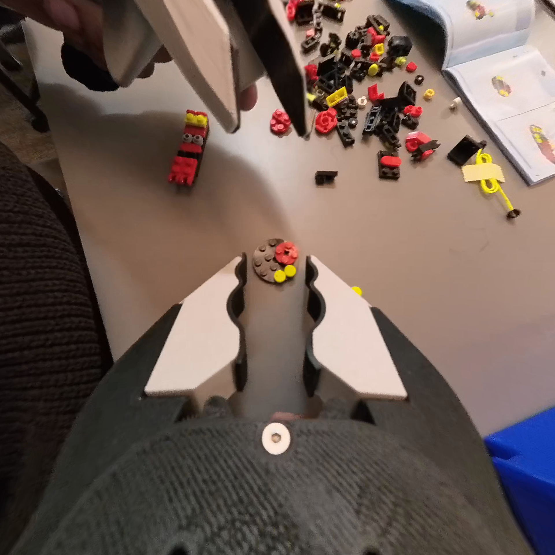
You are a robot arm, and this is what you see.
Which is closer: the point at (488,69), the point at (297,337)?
point at (297,337)

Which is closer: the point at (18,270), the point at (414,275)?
point at (18,270)

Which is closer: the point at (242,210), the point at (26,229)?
point at (26,229)

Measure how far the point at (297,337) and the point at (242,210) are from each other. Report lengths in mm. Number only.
100

